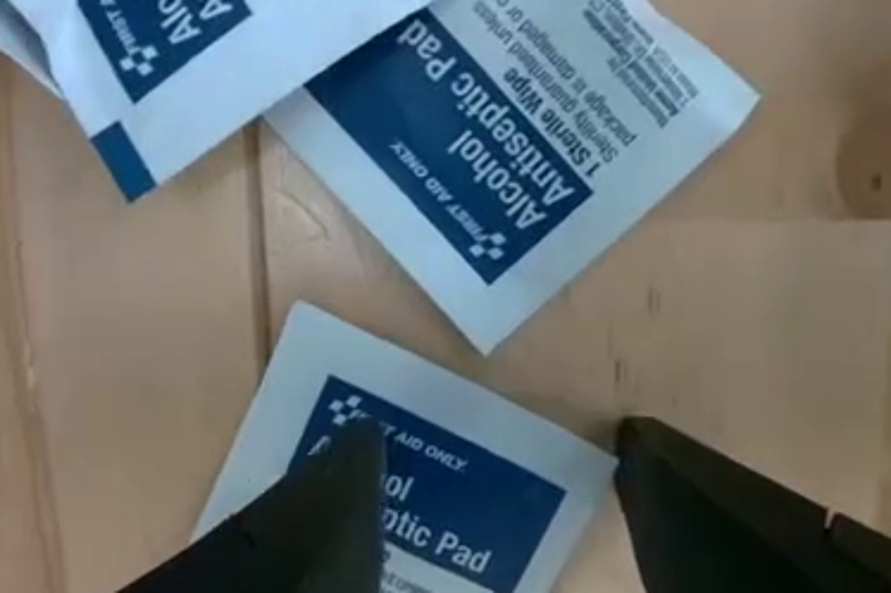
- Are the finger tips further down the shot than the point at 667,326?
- Yes.
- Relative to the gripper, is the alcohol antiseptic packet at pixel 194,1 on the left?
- Yes.
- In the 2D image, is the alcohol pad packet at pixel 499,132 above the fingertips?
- Yes.
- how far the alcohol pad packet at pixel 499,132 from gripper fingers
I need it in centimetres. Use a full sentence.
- The gap between the jaw tips and the alcohol pad packet at pixel 499,132 is about 4.5 centimeters.
